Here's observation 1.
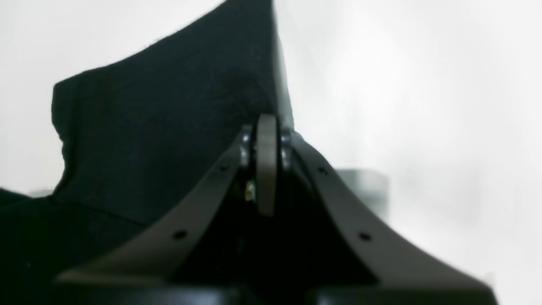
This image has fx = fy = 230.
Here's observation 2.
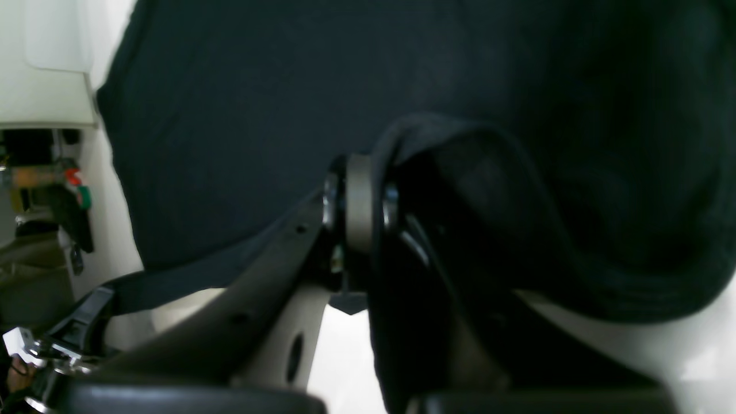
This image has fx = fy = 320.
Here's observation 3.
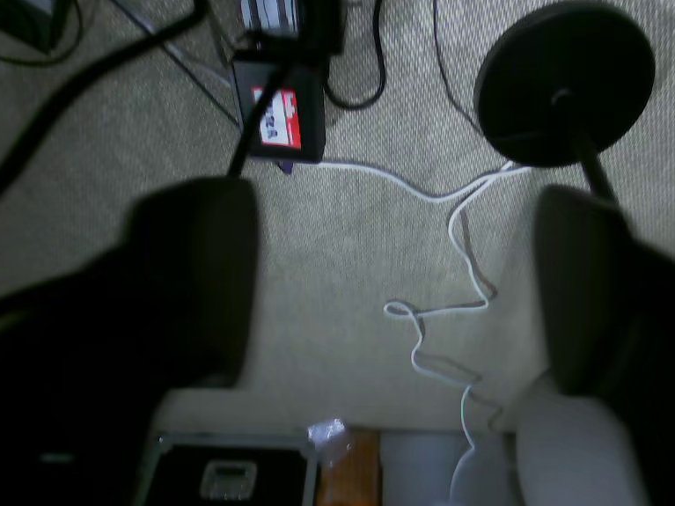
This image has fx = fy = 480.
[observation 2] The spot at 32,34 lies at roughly 19.9 in from the camera.
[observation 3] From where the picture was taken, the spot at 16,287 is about 43.8 in away.
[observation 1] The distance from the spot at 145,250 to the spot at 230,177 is 1.4 in.
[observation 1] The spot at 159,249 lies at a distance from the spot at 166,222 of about 0.4 in.
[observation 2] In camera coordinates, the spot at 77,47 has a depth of 21.4 in.
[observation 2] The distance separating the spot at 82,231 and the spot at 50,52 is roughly 15.6 in.
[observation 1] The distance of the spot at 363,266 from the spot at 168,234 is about 1.8 in.
